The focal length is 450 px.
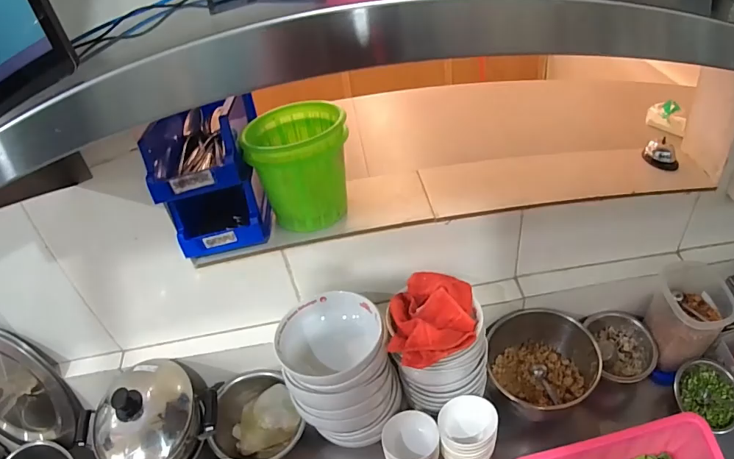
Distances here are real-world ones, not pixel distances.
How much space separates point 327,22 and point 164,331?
64.5 cm

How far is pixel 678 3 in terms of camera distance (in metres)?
0.36

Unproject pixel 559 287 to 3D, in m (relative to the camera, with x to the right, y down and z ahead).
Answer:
(0.366, 0.102, 0.804)

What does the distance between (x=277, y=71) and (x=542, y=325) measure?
66.3 centimetres

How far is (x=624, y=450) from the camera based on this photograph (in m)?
0.61

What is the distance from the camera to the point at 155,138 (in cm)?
68.4

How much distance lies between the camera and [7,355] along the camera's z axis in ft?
2.58

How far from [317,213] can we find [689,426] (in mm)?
715

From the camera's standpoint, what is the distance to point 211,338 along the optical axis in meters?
0.82

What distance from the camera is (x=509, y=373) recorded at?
0.80 metres

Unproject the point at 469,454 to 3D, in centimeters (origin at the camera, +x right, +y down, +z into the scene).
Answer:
(16.3, 35.7, 64.6)

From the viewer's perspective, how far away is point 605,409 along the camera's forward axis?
807 millimetres

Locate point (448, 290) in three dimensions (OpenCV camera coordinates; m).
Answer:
(0.132, 0.097, 0.719)

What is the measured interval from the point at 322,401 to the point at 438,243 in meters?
0.32

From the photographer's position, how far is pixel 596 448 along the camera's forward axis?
1.979 ft

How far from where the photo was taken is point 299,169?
63.2cm
